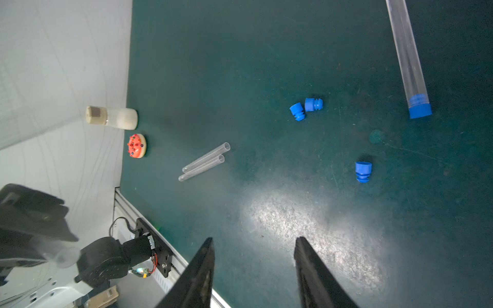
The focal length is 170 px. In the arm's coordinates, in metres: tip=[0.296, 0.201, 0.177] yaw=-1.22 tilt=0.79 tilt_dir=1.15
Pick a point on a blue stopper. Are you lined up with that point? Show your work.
Blue stopper: at (420, 109)
Where the gripper would land if lowered straight down: (326, 198)
Offset right in the picture ≈ 0.091 m
Offset up in the picture ≈ 0.095 m
Picture right, in the arm's axes = (cos(yaw), sin(yaw)) = (cos(-1.22), sin(-1.22)) = (0.344, -0.939)
Picture up, in the arm's axes = (-sin(yaw), cos(yaw)) = (0.939, 0.344)
Move = offset right × picture right + offset up × picture up = 0.091 × (0.344, -0.939) + 0.095 × (0.939, 0.344) = (0.121, -0.053) m
Target = tip + move = (0.296, 0.201) + (0.121, -0.053) = (0.417, 0.148) m
Distance to move = √(0.121² + (-0.053)²) = 0.132 m
Lined up (within 0.02 m)? 0.132 ≥ 0.02, so no
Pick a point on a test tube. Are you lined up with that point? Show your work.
Test tube: at (407, 53)
Where the gripper would land if lowered straight down: (326, 198)
Offset right in the picture ≈ 0.084 m
Offset up in the picture ≈ 0.153 m
Picture right, in the arm's axes = (cos(yaw), sin(yaw)) = (cos(-1.22), sin(-1.22)) = (0.344, -0.939)
Picture up, in the arm's axes = (-sin(yaw), cos(yaw)) = (0.939, 0.344)
Move = offset right × picture right + offset up × picture up = 0.084 × (0.344, -0.939) + 0.153 × (0.939, 0.344) = (0.173, -0.026) m
Target = tip + move = (0.296, 0.201) + (0.173, -0.026) = (0.469, 0.175) m
Distance to move = √(0.173² + (-0.026)²) = 0.175 m
Lined up (within 0.02 m)? 0.175 ≥ 0.02, so no
